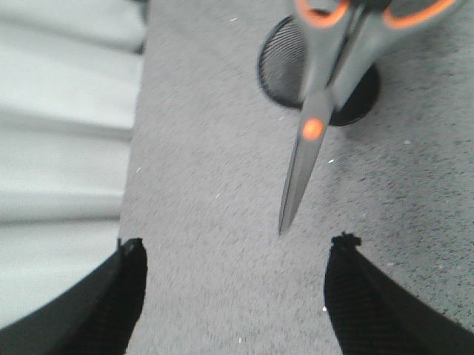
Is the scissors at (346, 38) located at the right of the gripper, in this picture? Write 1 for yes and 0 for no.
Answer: 1
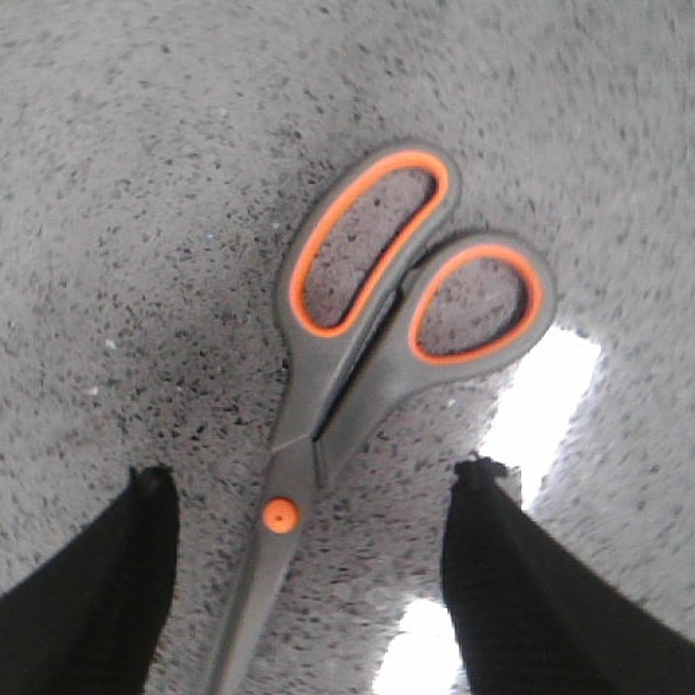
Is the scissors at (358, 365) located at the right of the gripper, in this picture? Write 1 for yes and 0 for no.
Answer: 1
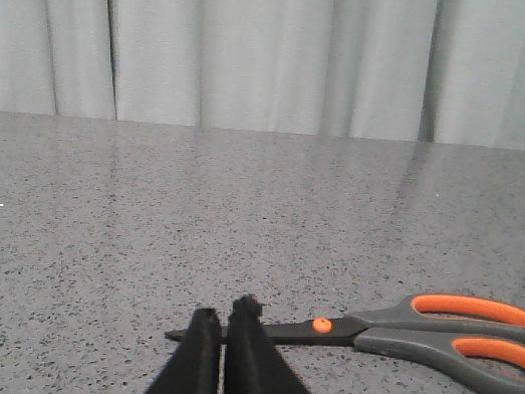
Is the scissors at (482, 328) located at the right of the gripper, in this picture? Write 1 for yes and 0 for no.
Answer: 1
